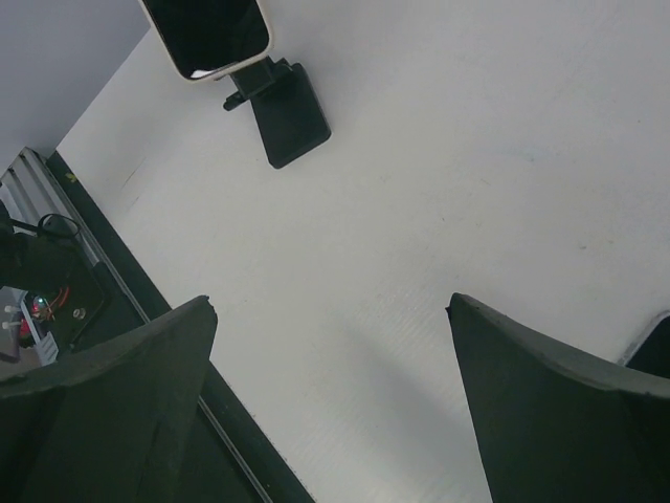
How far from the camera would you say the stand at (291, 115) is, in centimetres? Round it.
The camera sees the stand at (291, 115) at a depth of 42 centimetres.
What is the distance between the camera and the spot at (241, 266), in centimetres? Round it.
The distance between the lens and the spot at (241, 266) is 39 centimetres.
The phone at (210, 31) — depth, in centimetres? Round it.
Seen from the camera, the phone at (210, 31) lies at a depth of 27 centimetres.
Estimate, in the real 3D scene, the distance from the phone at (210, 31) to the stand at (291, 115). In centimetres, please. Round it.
Measured in 3D, the distance from the phone at (210, 31) to the stand at (291, 115) is 15 centimetres.
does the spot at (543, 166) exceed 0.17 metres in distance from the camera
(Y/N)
Y
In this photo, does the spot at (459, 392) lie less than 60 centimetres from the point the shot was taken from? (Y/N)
Y
